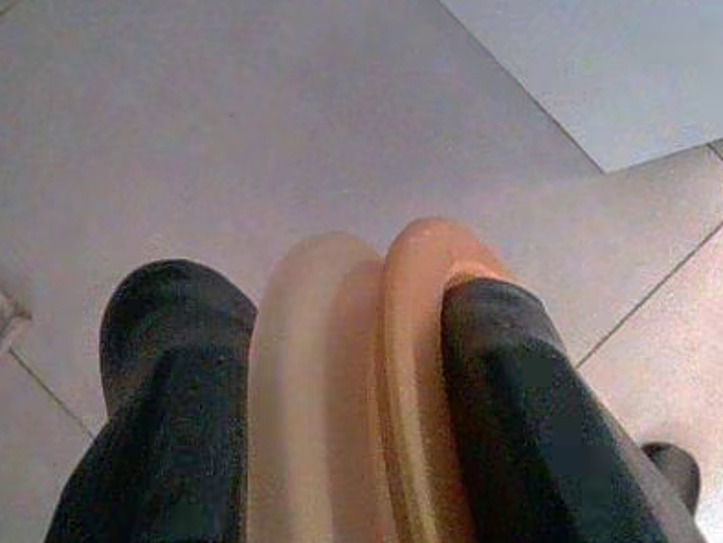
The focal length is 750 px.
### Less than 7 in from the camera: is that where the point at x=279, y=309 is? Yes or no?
Yes

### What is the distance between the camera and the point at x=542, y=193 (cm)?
66.2

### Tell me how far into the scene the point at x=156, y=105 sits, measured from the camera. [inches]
25.1

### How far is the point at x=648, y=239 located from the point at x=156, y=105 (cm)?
44.6

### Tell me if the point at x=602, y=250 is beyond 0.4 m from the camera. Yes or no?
Yes

